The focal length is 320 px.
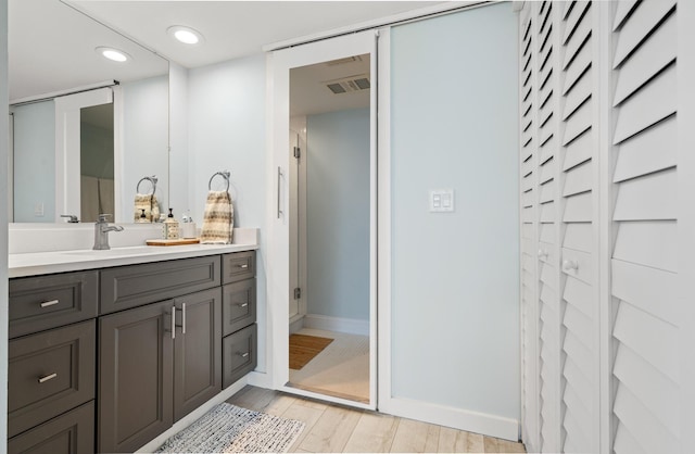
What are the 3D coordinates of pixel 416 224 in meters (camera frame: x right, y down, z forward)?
(0.37, -0.01, 1.71)

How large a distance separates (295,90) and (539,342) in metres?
2.41

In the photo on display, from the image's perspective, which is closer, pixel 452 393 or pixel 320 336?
pixel 452 393

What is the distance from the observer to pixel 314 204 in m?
3.20

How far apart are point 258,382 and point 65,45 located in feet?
7.18

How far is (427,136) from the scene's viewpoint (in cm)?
168

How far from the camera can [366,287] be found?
304 centimetres

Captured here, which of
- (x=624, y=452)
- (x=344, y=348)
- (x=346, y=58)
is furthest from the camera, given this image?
(x=344, y=348)

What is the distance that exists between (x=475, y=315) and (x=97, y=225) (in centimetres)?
204

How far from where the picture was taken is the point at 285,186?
2.04 m

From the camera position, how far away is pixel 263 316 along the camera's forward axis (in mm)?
2086

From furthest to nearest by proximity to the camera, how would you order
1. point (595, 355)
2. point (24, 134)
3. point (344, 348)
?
point (344, 348) > point (24, 134) > point (595, 355)

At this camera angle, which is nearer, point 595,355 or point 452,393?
point 595,355

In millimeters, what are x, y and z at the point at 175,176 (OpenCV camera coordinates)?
(-1192, -350, 2189)

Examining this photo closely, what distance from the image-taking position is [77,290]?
3.65 ft

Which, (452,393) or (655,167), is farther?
(452,393)

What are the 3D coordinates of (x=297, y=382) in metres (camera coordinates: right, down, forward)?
(-0.33, 1.02, 2.08)

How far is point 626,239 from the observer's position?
51 centimetres

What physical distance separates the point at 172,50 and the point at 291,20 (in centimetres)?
88

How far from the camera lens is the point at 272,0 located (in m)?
1.58

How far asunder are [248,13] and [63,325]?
165cm

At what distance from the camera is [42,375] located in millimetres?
1015

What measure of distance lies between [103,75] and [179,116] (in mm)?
496
